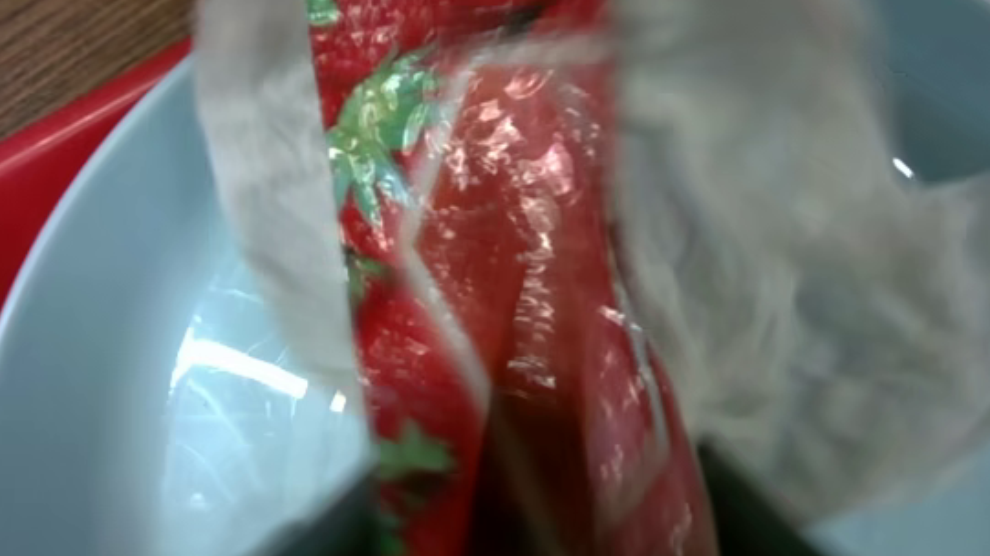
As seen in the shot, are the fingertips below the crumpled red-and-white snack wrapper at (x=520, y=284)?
Yes.
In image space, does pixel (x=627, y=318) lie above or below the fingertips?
Pixel (x=627, y=318) appears above the fingertips in the image.
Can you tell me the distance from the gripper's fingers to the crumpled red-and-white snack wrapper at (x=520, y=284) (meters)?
Looks like 0.039 m.
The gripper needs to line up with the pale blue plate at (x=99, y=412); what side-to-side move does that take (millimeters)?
It comes to 68 mm to the left.
